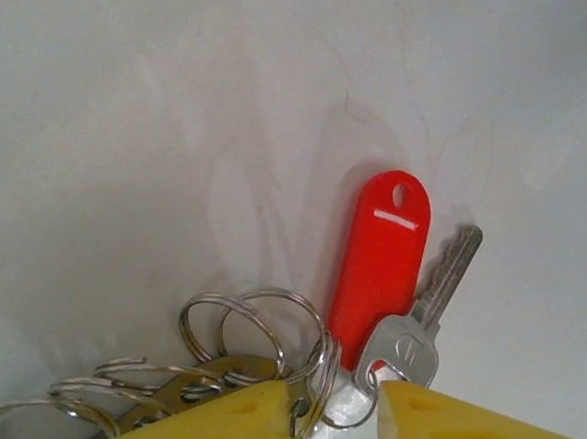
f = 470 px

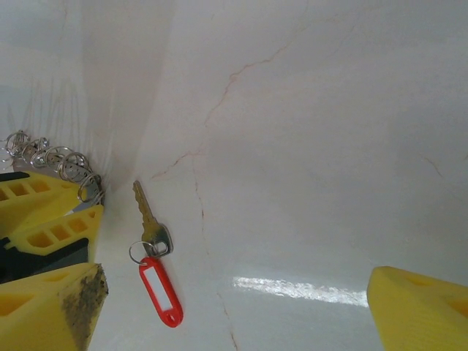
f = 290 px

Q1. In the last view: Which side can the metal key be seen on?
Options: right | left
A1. left

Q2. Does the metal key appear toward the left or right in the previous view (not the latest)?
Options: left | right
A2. right

